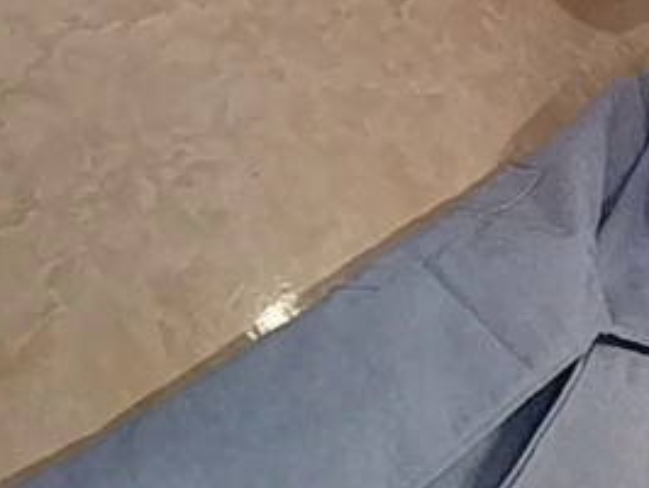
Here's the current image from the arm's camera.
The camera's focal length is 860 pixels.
**Is the spot at pixel (237, 457) nearer to the camera than the spot at pixel (311, 218), or the other way round?**
the spot at pixel (237, 457)

**Find the distance between the spot at pixel (484, 318) and the camera. Report lengths in inches.**
13.1 inches

**At what distance from the camera does the spot at pixel (103, 237) appear (inches)?**
12.3 inches

**depth from camera for the spot at pixel (633, 345)
Report lengths in inches.**
14.3 inches

**please estimate depth for the spot at pixel (120, 398)
Report lengths in inches.**
11.3 inches

**What's the spatial distance between the spot at pixel (279, 184) and the spot at pixel (311, 218) (inches)?**
0.8 inches

**How far away does the spot at pixel (279, 184) sit from the point where this was shot (inches)?**
14.0 inches

**Estimate how far the spot at pixel (237, 457) lies from the spot at pixel (484, 318) in the physical scene. Report lengths in inches.**
4.5 inches

